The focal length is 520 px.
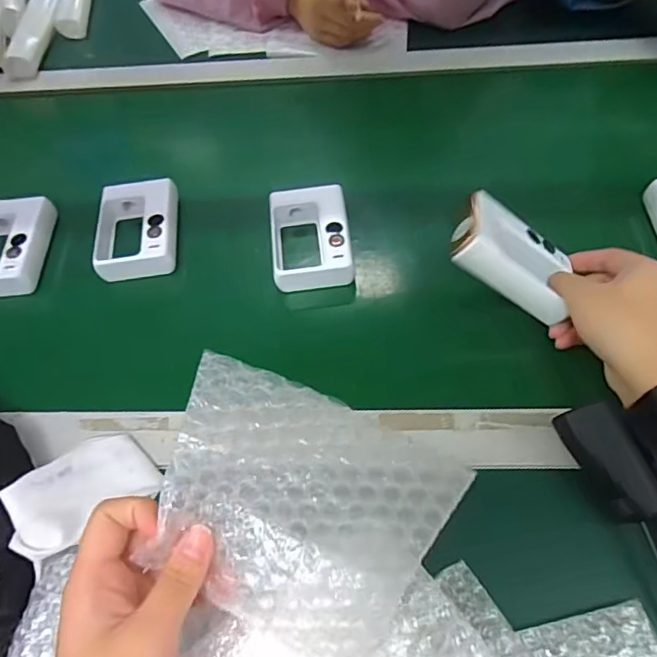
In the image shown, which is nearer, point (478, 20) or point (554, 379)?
point (554, 379)

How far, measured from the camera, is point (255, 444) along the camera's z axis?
0.786 feet

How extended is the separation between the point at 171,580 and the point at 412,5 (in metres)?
0.632

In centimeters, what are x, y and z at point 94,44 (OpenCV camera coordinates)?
(-28.7, -34.8, 64.2)

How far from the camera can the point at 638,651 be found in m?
0.271

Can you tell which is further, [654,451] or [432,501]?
[654,451]

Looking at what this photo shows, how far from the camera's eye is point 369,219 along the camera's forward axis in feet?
1.607

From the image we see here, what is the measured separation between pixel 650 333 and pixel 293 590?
25.3 cm

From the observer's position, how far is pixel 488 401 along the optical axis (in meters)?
0.428

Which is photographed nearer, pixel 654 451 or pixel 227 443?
pixel 227 443

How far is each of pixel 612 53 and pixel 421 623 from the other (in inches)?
24.27

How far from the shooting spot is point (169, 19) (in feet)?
2.196

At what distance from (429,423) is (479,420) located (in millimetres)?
34

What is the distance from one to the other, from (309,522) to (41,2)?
74.9 cm

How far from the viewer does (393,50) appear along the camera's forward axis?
0.601 m

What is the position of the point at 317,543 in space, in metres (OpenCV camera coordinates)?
(-0.005, 0.101, 0.245)

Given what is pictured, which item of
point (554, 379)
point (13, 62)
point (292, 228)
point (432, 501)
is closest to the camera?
point (432, 501)

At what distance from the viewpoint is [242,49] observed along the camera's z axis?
2.022 ft

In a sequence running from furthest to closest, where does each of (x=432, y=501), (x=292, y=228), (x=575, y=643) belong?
(x=292, y=228) > (x=575, y=643) > (x=432, y=501)

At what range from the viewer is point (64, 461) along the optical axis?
338mm

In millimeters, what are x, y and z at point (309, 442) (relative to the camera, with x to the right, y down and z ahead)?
(-8, 51, 234)

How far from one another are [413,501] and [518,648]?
0.391 ft

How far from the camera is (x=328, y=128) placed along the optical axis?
2.598 ft
